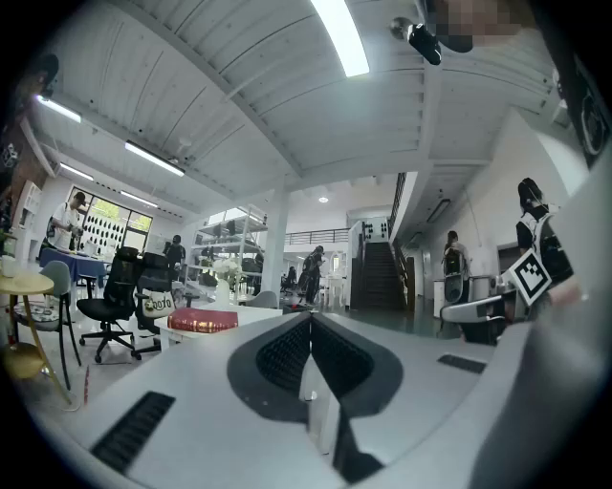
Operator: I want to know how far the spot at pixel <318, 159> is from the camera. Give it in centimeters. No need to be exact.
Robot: Its depth is about 218 cm.
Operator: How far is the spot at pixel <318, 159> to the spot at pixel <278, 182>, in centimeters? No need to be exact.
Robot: roughly 89 cm
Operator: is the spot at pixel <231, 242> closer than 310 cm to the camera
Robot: Yes
